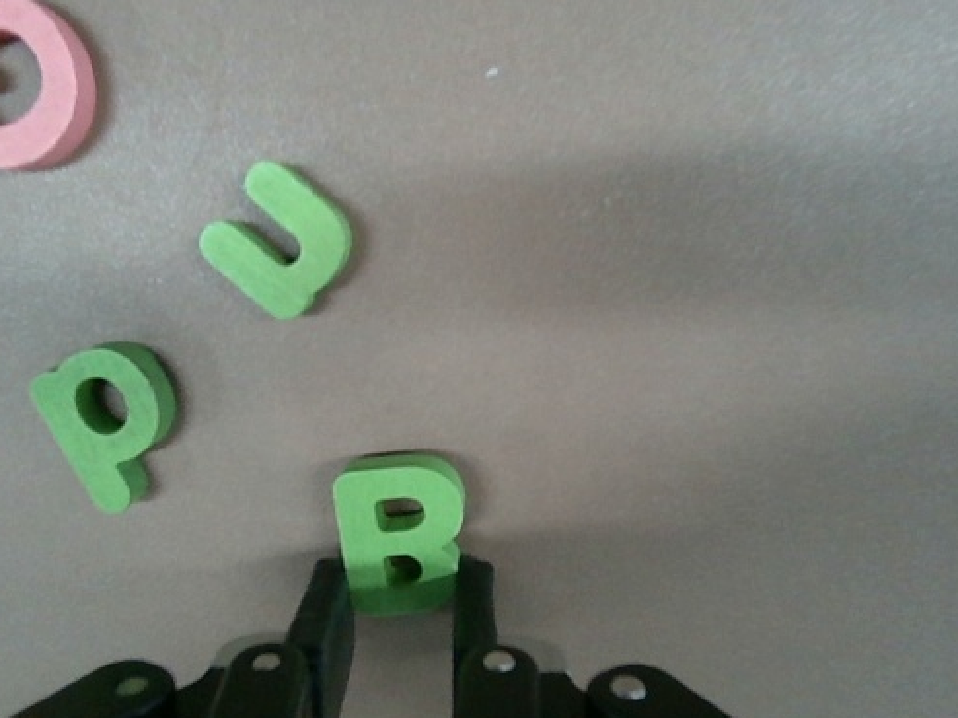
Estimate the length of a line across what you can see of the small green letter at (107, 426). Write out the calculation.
Actual size ≈ 2.6 cm
Edge pixels: (65, 452), (172, 388)
Size in pixels = √((172 − 65)² + (452 − 388)²) = 125 px
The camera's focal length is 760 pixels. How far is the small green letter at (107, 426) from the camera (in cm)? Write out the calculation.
Distance from the camera = focal length × actual size ÷ size in pixels = 760 × 2.6 ÷ 125 = 15.8 cm
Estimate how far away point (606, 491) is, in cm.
15.7
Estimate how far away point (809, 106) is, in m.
0.141
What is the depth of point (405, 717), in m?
0.170
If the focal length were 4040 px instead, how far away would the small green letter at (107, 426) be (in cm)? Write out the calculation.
Distance from the camera = focal length × actual size ÷ size in pixels = 4040 × 2.6 ÷ 125 = 84.0 cm
